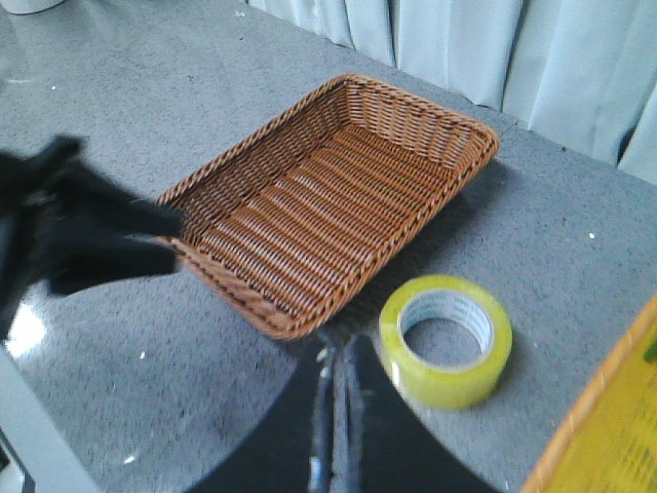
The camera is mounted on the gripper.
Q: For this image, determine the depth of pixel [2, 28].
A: approx. 98.3 cm
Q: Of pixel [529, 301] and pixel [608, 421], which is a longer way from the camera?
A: pixel [529, 301]
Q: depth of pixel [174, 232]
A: approx. 31.6 cm
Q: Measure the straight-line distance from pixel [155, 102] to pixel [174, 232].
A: approx. 52.1 cm
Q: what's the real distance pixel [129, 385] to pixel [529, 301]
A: approx. 38.8 cm
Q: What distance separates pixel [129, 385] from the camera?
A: approx. 47.2 cm
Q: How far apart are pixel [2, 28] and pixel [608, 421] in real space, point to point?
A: approx. 117.4 cm
